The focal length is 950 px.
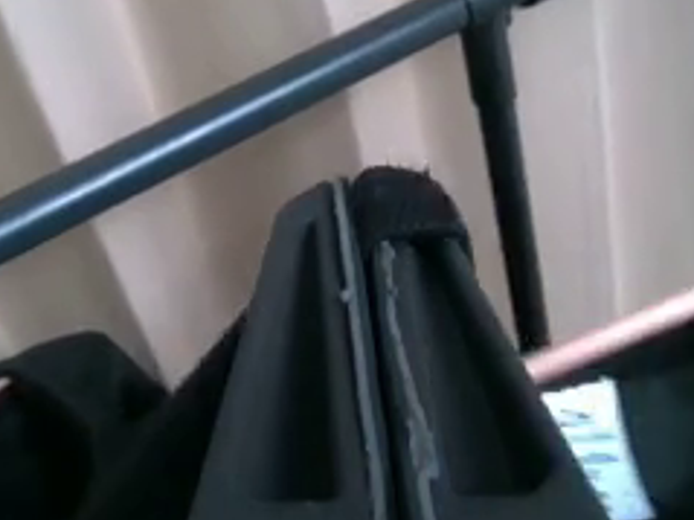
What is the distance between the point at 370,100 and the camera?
26.24 inches

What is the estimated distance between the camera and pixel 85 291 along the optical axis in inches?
24.03

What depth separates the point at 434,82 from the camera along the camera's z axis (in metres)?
0.679

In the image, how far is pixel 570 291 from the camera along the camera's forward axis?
841 millimetres

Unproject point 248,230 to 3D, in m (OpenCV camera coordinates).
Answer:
(-0.072, -0.021, 0.659)

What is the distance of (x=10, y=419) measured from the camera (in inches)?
18.35

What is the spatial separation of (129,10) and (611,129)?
0.420 metres

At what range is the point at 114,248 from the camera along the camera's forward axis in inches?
24.07

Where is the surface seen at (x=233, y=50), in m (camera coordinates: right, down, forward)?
(-0.076, -0.137, 0.607)

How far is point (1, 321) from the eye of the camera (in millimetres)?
585

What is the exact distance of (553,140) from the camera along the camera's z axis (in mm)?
766

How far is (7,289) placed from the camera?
58.3cm

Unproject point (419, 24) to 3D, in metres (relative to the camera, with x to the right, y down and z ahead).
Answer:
(0.032, -0.108, 0.429)
